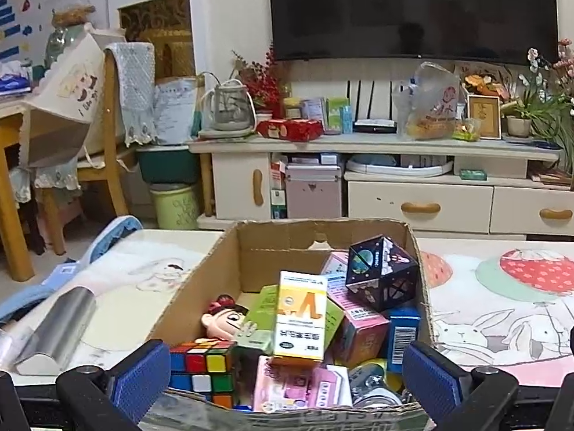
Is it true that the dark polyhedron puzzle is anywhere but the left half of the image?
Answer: yes
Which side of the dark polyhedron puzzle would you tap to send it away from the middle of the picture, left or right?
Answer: left
